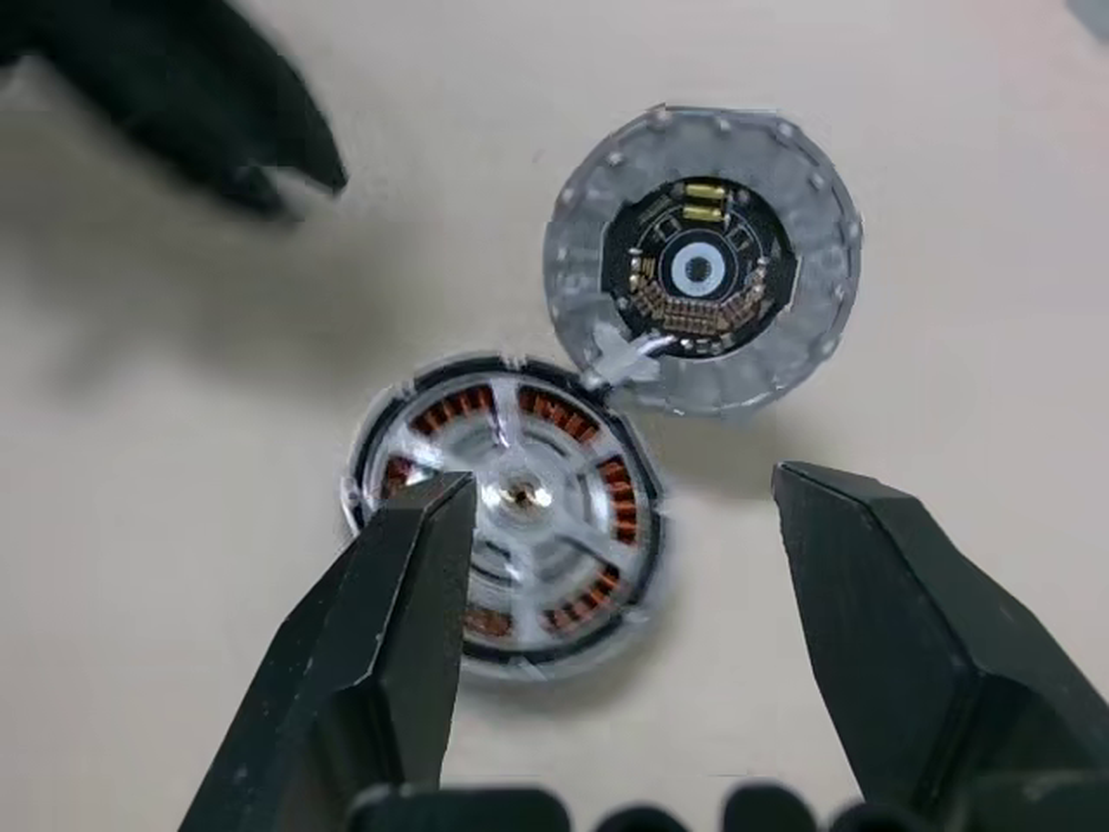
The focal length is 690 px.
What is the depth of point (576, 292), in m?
0.198
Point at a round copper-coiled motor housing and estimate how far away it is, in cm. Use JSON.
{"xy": [508, 513], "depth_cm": 19.5}
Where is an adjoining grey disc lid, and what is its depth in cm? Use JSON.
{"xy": [700, 260], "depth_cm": 19.1}
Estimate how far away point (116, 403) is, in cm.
20.8
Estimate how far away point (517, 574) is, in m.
0.189
